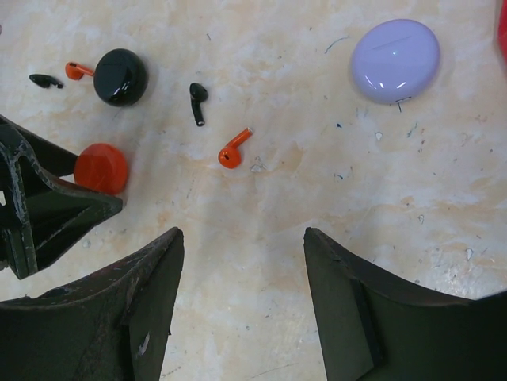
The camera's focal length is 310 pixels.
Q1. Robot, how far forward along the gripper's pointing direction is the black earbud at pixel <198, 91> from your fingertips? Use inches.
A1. 5 in more.

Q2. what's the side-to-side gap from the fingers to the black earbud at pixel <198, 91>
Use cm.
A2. Just about 4 cm left.

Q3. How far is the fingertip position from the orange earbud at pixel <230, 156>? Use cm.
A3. My estimate: 8 cm.

